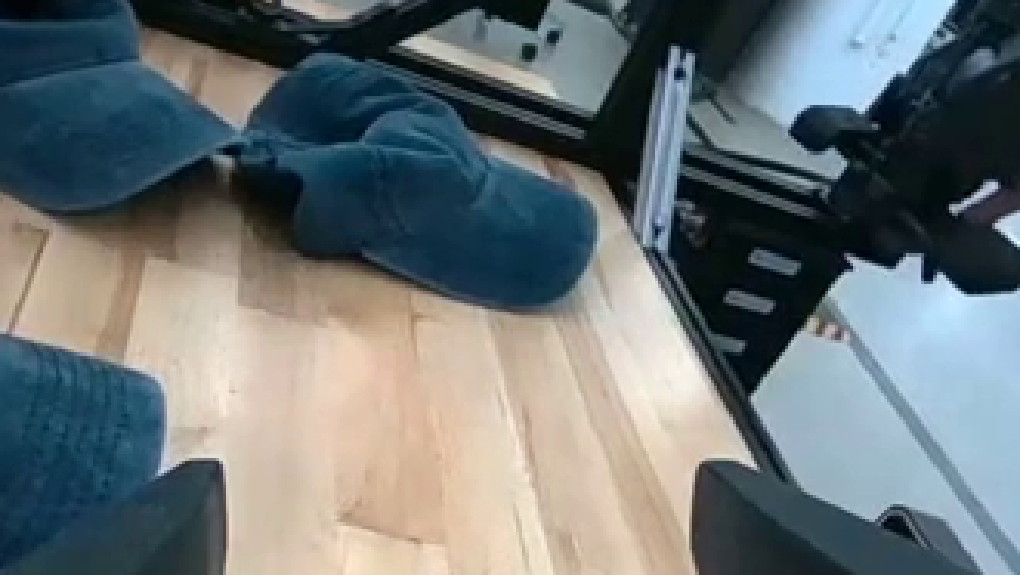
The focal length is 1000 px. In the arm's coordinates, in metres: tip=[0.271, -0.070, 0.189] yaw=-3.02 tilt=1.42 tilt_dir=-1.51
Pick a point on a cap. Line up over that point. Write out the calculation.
Cap: pixel (7, 69)
Where the gripper would land: below the image
Gap right in the image ≈ -0.154 m
Gap up in the image ≈ 0.396 m
Image right, in the arm's axes = (cos(yaw), sin(yaw)) = (cos(-3.02), sin(-3.02)) = (-0.993, -0.121)
Image up, in the arm's axes = (-sin(yaw), cos(yaw)) = (0.121, -0.993)
Move = gap right * image right + gap up * image up = -0.154 * (-0.993, -0.121) + 0.396 * (0.121, -0.993) = (0.201, -0.375) m
New position = tip + move = (0.271, -0.070) + (0.201, -0.375) = (0.472, -0.445) m
Length of the move = sqrt(0.201^2 + (-0.375)^2) = 0.425 m
Already lined up (within 0.02 m)? 0.425 >= 0.02, so no
